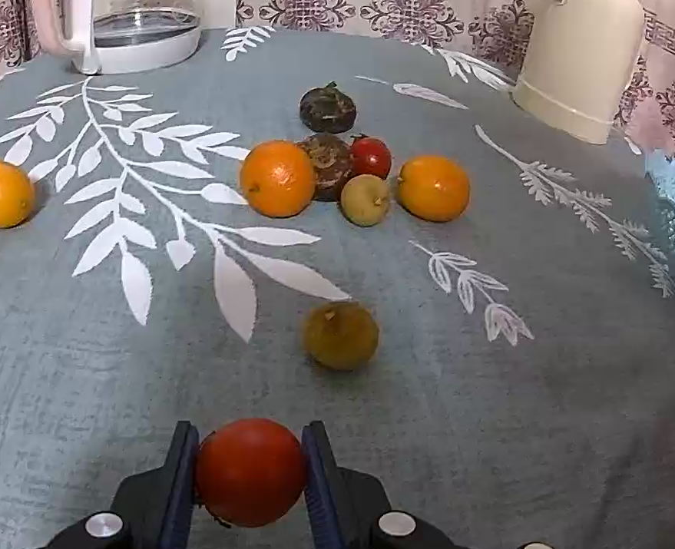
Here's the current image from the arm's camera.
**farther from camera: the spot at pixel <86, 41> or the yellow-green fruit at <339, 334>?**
I'd go with the spot at pixel <86, 41>.

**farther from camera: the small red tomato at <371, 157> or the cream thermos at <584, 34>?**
I'd go with the cream thermos.

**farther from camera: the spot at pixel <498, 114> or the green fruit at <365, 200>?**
I'd go with the spot at pixel <498, 114>.

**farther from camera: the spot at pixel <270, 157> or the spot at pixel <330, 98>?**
I'd go with the spot at pixel <330, 98>.

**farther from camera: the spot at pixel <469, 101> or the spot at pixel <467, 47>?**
I'd go with the spot at pixel <467, 47>.

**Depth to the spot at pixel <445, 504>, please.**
I'd estimate 13.9cm.

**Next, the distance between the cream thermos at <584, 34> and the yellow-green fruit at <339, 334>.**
44.7cm

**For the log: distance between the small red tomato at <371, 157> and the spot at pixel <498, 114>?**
Best guess: 23.5cm.

